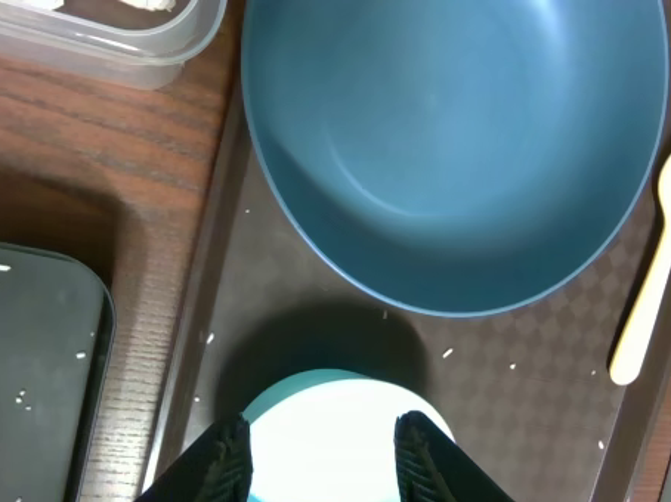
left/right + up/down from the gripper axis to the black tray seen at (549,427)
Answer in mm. 144 mm right / 148 mm down
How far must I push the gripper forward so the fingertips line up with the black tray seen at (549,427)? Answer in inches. Around 6.0 in
